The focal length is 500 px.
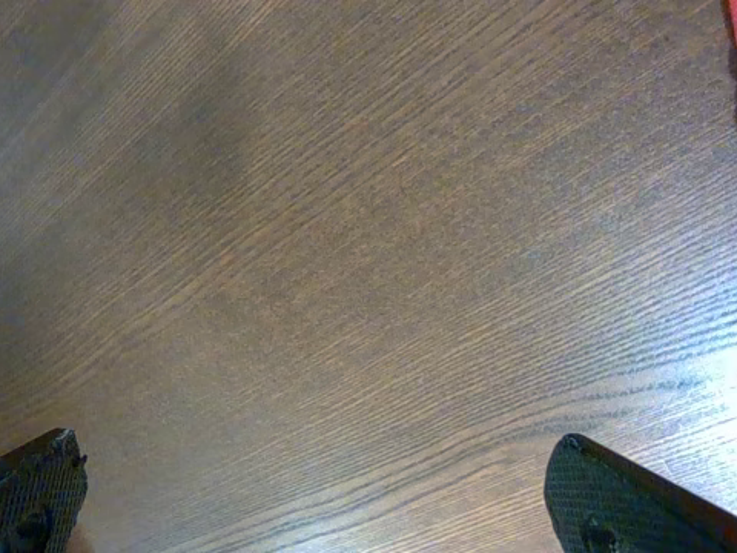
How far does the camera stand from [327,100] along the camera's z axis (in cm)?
26.7

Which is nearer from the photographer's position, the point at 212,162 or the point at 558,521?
the point at 558,521

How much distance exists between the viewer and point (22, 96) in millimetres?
307

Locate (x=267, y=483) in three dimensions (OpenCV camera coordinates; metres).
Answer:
(-0.065, 0.133, 0.315)

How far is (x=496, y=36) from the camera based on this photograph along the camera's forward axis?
0.245 metres

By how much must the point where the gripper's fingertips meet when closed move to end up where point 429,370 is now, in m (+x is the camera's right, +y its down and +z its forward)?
(0.043, 0.017, 0.185)

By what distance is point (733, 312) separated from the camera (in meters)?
0.245

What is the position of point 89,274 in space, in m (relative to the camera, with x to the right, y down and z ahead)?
(-0.189, -0.002, 0.319)

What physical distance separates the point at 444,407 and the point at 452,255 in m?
0.085

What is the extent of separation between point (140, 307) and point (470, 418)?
216mm

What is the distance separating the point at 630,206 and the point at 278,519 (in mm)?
272

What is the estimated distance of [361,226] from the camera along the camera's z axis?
0.900ft

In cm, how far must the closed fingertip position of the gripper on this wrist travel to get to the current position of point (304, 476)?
23.4

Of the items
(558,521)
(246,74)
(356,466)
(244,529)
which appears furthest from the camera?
(244,529)

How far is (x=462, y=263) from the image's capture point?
0.874 ft

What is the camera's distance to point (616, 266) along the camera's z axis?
9.90 inches

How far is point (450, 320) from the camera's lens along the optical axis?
273 mm

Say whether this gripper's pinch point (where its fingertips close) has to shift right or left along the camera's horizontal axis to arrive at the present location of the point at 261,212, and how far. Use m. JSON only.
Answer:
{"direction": "left", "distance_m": 0.052}

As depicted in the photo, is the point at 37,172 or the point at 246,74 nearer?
the point at 246,74

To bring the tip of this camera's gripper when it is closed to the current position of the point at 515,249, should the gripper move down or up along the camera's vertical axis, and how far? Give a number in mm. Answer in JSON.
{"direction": "up", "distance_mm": 48}

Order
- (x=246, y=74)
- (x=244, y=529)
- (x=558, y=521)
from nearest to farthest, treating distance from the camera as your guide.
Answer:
(x=558, y=521)
(x=246, y=74)
(x=244, y=529)

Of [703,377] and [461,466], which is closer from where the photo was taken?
[703,377]

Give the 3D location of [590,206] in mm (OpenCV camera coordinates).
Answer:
(105, -33, 249)

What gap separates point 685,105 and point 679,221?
0.052m

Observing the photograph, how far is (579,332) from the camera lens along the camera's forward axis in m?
0.260

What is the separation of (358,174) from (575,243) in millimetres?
114

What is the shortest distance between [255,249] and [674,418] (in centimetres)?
23.3
